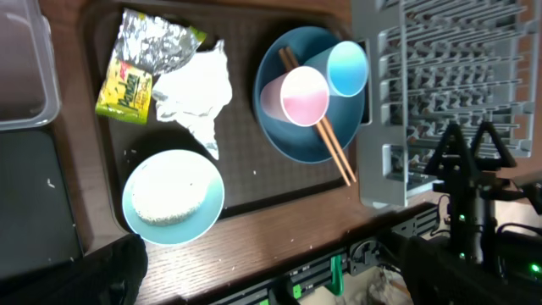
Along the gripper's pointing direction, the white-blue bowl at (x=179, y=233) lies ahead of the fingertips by 20.1 cm.
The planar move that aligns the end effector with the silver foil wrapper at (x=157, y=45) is 14.0 cm to the left and 4.4 cm up.
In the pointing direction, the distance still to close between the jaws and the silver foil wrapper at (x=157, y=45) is 28.3 cm.
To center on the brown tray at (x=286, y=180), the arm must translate right.
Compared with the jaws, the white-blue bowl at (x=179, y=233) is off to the left.
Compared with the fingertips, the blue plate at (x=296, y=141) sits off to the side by 3.9 cm to the right.
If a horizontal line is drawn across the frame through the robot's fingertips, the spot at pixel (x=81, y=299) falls below it.
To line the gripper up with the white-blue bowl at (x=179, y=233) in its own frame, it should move 12.0 cm to the left and 17.7 cm down.
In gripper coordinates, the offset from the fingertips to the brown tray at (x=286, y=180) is 2.3 cm to the right, 17.3 cm down and 32.3 cm forward.
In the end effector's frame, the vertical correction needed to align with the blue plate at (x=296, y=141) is 11.1 cm down.
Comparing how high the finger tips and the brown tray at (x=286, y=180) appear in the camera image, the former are lower.
